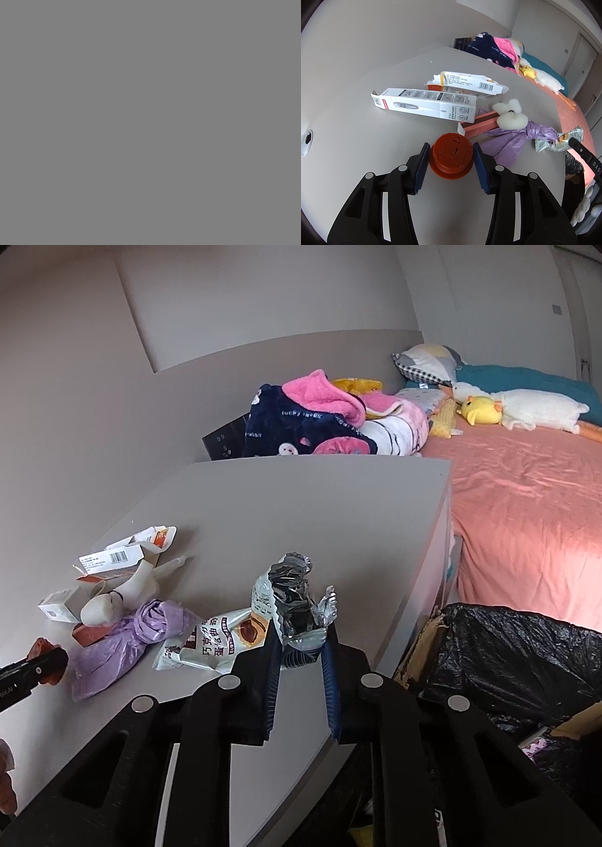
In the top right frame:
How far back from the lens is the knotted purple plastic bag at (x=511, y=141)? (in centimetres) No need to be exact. 15cm.
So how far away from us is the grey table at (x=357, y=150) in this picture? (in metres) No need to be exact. 0.12m.
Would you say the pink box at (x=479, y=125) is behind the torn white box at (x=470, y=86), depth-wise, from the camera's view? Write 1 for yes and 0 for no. 0
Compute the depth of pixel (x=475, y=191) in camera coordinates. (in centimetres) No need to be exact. 11cm.
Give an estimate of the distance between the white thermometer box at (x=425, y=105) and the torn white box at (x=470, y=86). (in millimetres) 84mm.
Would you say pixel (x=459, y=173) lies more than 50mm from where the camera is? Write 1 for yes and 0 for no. 1
